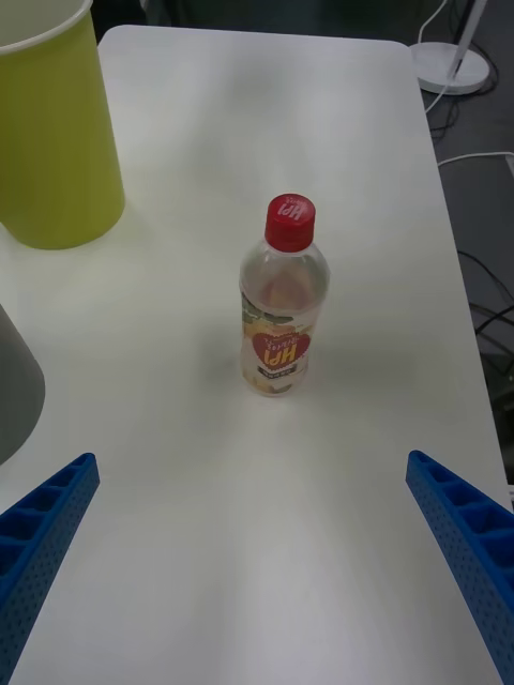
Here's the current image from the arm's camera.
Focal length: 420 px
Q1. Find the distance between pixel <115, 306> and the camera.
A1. Approximately 47.8cm

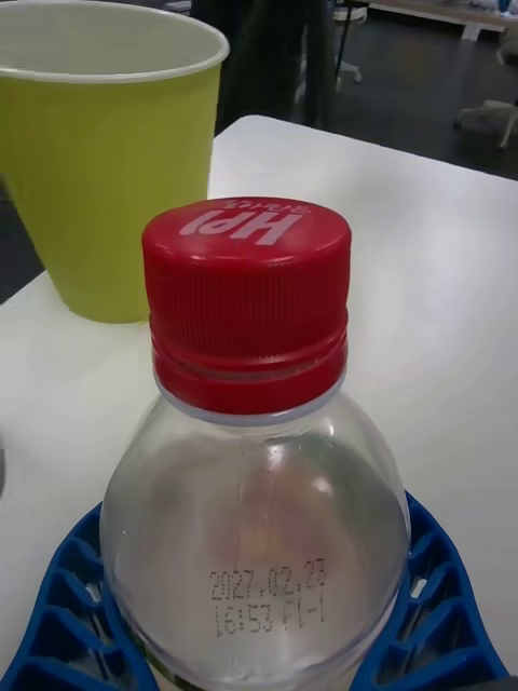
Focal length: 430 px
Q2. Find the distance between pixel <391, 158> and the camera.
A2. Approximately 77.5cm

